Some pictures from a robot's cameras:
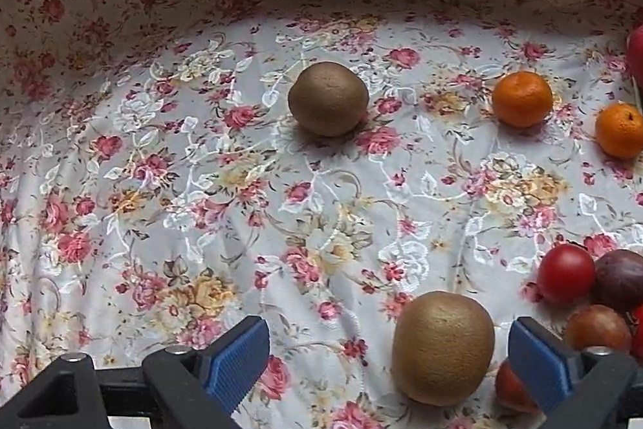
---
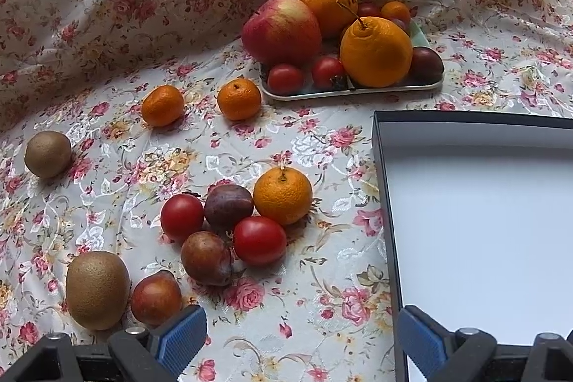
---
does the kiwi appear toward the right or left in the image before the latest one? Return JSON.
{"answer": "right"}
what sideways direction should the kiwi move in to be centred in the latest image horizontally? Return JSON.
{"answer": "right"}
